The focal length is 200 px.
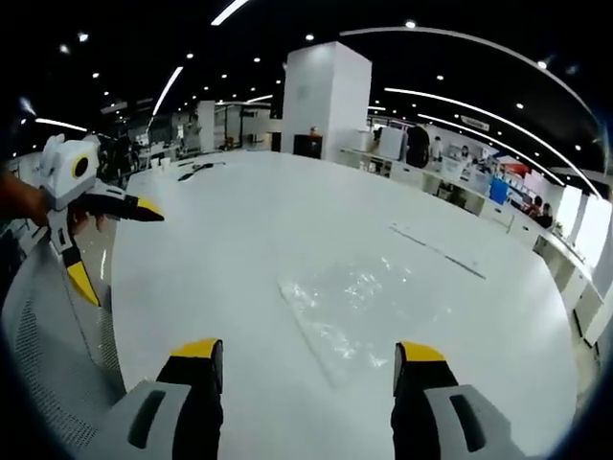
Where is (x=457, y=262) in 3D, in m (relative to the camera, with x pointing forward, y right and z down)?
(0.373, 0.349, 0.039)

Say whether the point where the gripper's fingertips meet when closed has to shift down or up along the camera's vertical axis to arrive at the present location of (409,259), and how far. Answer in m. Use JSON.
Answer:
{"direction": "up", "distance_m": 0.028}

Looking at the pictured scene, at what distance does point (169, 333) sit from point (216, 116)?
6565mm

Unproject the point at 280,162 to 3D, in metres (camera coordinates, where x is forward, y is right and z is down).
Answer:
(1.132, -0.159, -0.498)

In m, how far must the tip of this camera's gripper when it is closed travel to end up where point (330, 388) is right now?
0.093

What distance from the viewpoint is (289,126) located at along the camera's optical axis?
2.713 meters

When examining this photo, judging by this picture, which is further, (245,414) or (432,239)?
(432,239)

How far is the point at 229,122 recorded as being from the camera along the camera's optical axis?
504.7 centimetres

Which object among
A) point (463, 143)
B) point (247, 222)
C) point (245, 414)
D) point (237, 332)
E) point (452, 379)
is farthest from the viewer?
point (463, 143)

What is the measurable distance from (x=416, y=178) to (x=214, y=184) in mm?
2130

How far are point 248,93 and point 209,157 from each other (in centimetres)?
537.9

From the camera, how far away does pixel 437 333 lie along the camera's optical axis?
8.57 inches

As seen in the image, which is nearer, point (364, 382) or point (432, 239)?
point (364, 382)

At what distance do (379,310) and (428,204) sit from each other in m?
0.675

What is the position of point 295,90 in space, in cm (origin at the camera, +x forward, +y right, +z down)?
(239.4, -17.0, -234.7)

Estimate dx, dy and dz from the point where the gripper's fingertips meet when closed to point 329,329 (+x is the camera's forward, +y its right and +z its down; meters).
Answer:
(0.098, 0.015, 0.045)

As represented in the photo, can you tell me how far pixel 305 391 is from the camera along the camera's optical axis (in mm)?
158

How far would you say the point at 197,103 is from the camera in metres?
4.211

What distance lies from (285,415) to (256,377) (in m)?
0.050

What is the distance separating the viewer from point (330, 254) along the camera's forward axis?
0.361m

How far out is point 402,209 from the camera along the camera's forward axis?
0.620 metres

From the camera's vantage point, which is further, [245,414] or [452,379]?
[245,414]

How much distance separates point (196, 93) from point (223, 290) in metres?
6.639

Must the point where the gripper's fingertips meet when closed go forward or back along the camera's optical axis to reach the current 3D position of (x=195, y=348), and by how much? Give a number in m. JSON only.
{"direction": "back", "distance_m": 0.048}

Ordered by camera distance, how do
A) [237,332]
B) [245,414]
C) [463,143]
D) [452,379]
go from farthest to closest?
[463,143], [237,332], [245,414], [452,379]

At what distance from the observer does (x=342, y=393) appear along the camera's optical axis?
15.7 cm

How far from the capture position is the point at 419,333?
0.219m
